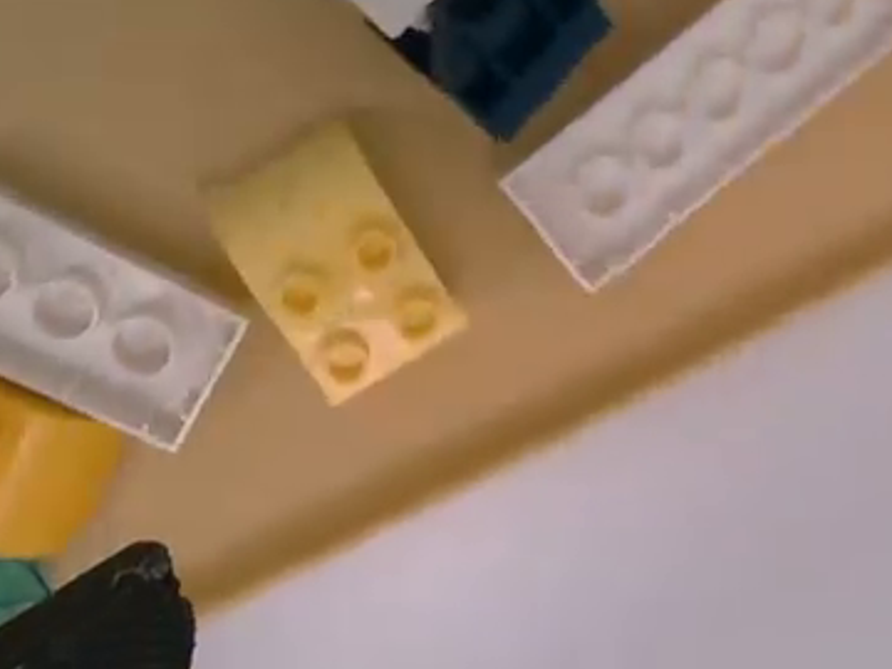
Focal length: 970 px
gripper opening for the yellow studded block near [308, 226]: 0.031 metres
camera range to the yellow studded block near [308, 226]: 0.189 metres
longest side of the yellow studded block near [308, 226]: 0.048 metres
